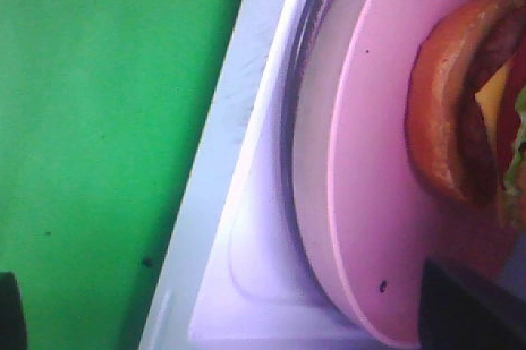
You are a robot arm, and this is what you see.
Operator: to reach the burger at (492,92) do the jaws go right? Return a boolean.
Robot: true
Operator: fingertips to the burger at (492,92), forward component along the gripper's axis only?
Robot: The approach depth from the fingertips to the burger at (492,92) is about 0.164 m.
